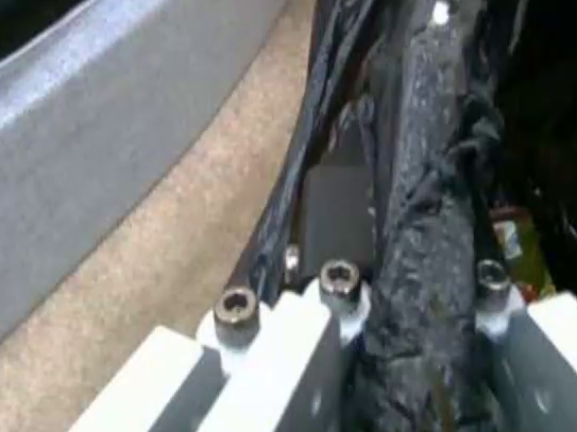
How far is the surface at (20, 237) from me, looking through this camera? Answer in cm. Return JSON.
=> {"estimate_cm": 48.7}
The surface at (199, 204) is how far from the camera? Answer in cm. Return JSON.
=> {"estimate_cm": 60.7}
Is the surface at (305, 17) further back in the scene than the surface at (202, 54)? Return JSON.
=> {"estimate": true}
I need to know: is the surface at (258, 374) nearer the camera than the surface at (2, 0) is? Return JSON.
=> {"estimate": true}
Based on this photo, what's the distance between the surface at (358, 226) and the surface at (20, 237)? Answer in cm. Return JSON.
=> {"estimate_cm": 45.6}
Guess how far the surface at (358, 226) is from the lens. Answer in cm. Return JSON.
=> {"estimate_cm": 10.8}
